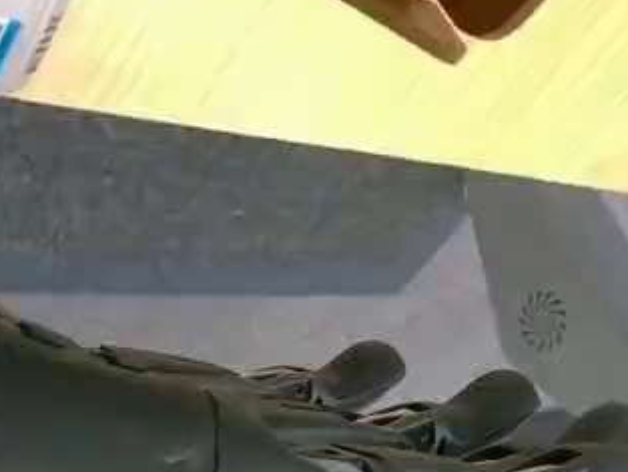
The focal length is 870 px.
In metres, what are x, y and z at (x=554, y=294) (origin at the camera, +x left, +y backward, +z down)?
(-0.365, -1.284, 0.089)

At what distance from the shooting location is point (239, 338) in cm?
206.5

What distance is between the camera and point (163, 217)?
1624 millimetres

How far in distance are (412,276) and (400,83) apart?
5.930 ft

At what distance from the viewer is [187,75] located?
1.046ft

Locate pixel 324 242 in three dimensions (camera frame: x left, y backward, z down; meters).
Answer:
(-0.029, -1.876, 0.011)

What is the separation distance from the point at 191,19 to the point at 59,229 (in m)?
1.310

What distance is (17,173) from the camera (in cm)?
141.6

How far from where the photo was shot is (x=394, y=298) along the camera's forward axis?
2.202 metres

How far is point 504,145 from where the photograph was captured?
428mm

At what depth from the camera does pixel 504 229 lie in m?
1.367

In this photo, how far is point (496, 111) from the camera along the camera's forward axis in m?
0.404

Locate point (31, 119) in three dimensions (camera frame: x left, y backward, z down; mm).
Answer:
(397, -1343, -171)

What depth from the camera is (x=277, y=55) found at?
0.326m

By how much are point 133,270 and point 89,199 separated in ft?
0.770
